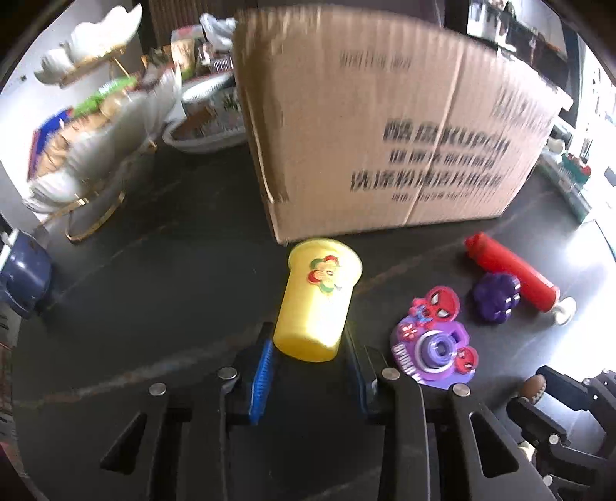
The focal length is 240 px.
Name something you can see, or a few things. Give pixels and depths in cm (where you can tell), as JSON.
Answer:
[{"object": "shell-shaped tiered stand", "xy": [96, 146]}, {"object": "dark blue cup", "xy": [23, 278]}, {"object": "yellow cup", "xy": [317, 298], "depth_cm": 11.0}, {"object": "cardboard box", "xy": [385, 115], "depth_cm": 9.4}]

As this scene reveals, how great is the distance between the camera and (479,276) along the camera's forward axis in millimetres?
155

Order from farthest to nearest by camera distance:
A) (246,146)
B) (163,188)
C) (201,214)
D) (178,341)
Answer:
(246,146), (163,188), (201,214), (178,341)

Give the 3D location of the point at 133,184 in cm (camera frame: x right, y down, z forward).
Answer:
(-24.9, -11.7, 25.3)

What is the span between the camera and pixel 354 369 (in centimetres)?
8.7

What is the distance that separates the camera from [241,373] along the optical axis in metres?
0.080

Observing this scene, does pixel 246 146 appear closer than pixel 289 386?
No

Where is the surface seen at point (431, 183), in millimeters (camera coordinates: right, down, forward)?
(84, -57, 140)

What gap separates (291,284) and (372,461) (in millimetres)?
113

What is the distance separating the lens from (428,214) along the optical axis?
0.171 metres

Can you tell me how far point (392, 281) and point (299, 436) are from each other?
117 mm

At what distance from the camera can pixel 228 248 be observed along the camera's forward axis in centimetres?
18.0

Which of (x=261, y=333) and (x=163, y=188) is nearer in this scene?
(x=261, y=333)

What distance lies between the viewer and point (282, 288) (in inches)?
6.29

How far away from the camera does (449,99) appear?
0.274ft

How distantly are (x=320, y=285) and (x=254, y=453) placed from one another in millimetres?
106

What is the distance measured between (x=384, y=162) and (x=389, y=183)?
19 mm

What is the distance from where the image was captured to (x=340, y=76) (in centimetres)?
7.5
